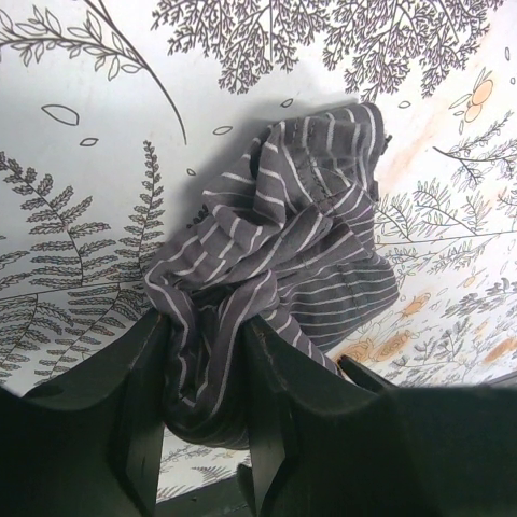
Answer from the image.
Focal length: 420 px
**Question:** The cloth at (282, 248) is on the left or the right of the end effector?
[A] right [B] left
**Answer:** [A] right

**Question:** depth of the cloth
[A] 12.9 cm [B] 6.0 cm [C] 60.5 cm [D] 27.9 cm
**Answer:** [A] 12.9 cm

